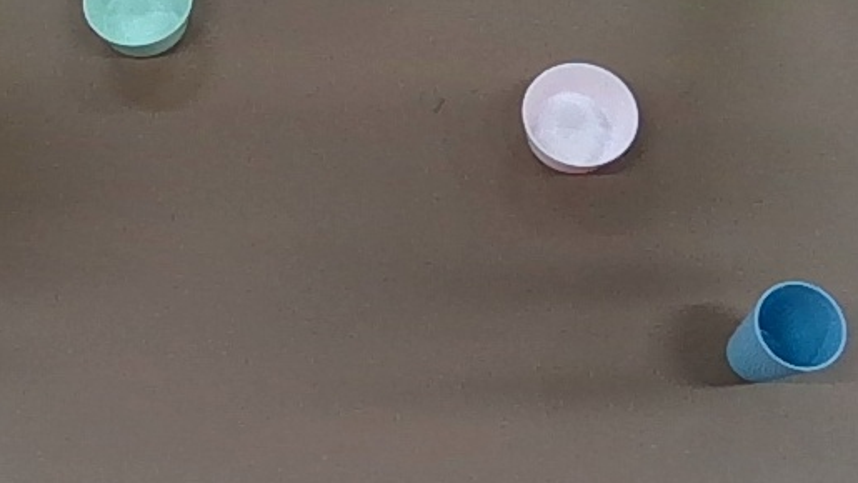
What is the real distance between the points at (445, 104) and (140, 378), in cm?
44.1
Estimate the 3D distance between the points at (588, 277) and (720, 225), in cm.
15.3
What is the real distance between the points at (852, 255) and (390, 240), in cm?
47.4
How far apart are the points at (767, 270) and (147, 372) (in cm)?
64.0
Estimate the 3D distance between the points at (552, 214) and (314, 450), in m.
0.35
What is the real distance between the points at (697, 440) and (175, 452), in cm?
50.7
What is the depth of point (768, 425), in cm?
106.7
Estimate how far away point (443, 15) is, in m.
1.24
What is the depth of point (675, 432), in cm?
106.8
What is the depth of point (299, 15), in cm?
124.2
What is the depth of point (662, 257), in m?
1.13
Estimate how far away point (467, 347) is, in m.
1.10
